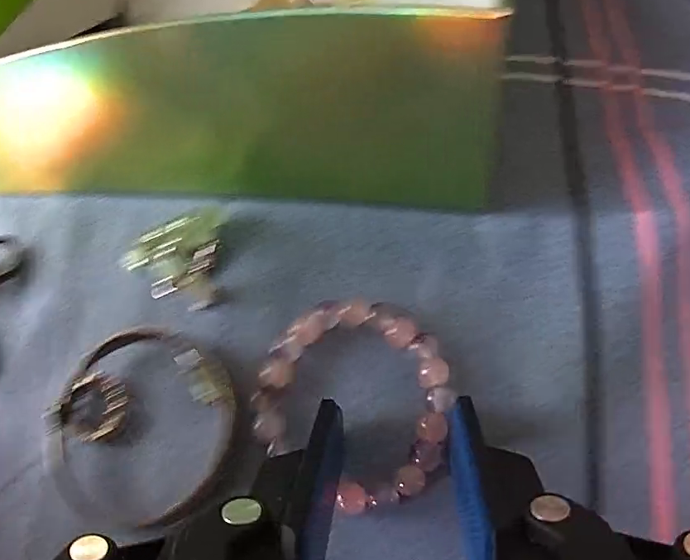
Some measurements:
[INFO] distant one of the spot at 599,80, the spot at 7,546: the spot at 599,80
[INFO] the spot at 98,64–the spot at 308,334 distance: 10 cm
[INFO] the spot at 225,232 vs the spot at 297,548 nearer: the spot at 297,548
